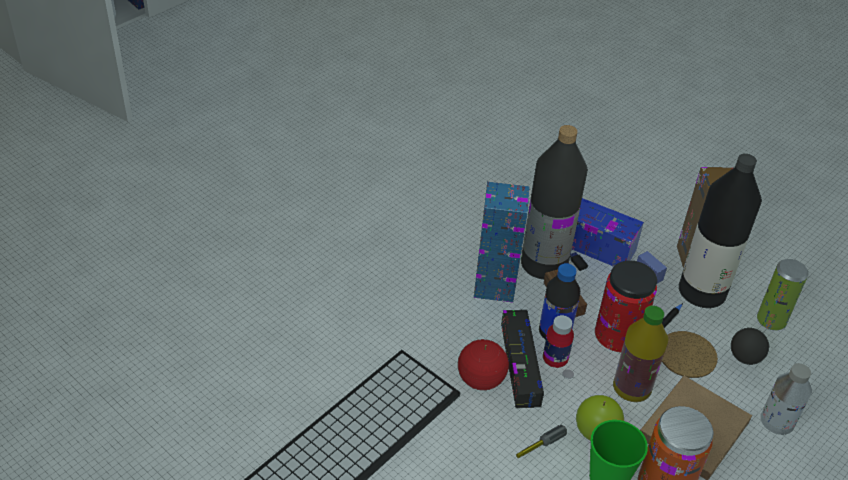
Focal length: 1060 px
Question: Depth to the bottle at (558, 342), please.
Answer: 5.7 ft.

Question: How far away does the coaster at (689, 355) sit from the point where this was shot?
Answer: 5.9 ft.

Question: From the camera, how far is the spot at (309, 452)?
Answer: 5.3 ft.

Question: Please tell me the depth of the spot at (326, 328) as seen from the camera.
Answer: 6.0 ft.

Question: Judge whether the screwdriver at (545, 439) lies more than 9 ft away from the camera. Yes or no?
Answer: No.

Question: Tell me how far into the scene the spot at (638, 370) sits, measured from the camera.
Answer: 5.5 ft.

